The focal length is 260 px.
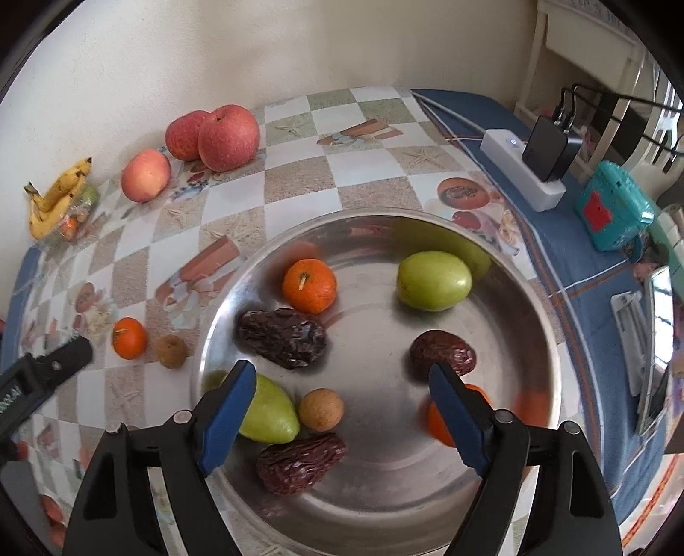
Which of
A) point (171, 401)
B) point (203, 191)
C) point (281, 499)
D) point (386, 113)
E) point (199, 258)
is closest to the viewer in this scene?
point (281, 499)

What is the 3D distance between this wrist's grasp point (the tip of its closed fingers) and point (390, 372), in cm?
4.4

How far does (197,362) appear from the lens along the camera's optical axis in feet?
0.450

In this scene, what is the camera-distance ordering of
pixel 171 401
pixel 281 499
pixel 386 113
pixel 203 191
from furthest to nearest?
1. pixel 386 113
2. pixel 203 191
3. pixel 171 401
4. pixel 281 499

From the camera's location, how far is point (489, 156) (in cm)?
24.1

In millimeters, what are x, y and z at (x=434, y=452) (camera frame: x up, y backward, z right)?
(-99, -135, 58)

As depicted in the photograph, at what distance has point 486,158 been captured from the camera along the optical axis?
0.242m

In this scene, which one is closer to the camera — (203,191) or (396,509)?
(396,509)

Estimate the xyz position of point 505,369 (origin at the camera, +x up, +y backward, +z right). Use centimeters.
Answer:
(-5.1, -14.6, 11.1)

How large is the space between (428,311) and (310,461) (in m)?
0.121

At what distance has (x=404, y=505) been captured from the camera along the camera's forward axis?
0.121 m

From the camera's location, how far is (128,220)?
0.794ft

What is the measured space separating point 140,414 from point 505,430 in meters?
0.240

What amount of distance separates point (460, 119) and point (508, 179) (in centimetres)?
12.0

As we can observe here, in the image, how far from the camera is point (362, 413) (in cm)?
15.0

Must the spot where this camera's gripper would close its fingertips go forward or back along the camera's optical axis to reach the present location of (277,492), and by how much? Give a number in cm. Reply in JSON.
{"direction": "back", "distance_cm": 1.9}

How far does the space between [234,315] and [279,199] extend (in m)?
0.112

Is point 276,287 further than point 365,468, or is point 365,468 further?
point 276,287

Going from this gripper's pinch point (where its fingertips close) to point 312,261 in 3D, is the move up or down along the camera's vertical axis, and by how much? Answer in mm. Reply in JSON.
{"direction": "up", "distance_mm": 57}

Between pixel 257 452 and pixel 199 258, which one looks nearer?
pixel 257 452

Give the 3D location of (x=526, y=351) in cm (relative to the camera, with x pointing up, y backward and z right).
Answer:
(-3.8, -13.8, 12.1)

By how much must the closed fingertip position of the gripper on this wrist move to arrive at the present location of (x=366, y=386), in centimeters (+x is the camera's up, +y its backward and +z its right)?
(-2.1, -2.8, 1.5)

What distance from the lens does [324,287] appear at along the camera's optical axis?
0.160 m

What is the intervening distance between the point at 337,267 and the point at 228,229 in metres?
0.104

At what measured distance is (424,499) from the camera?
0.121 meters

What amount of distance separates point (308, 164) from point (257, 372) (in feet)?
0.638

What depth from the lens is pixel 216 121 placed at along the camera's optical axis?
0.698 feet
